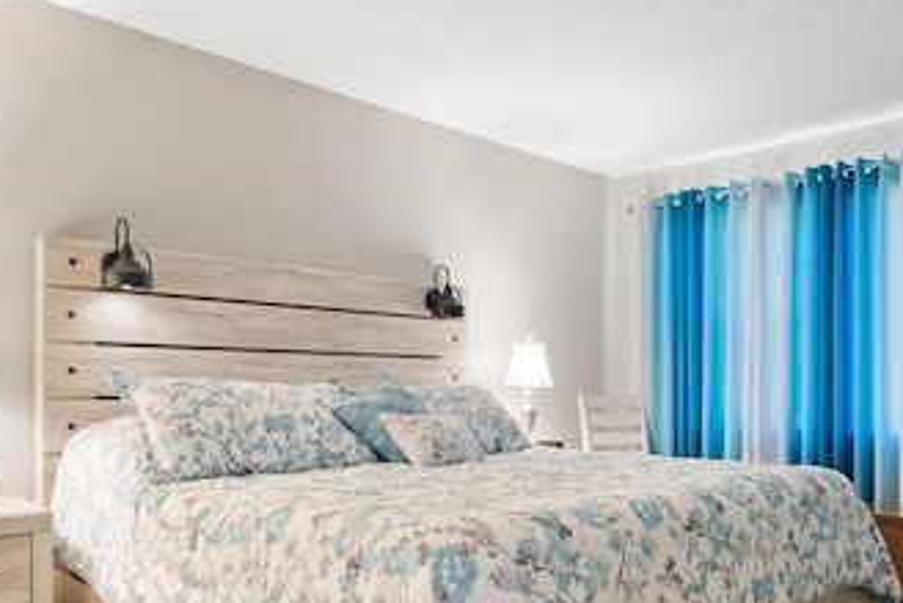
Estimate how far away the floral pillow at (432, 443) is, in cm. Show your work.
Edge pixels: (389, 438), (476, 437)
Real span ≈ 31.7 cm
Span in pixels = √((476 − 389)² + (438 − 437)²) = 87 px
Focal length ≈ 890 px
Depth = focal length × real span / span in pixels = 890 × 31.7 / 87 = 324.3 cm
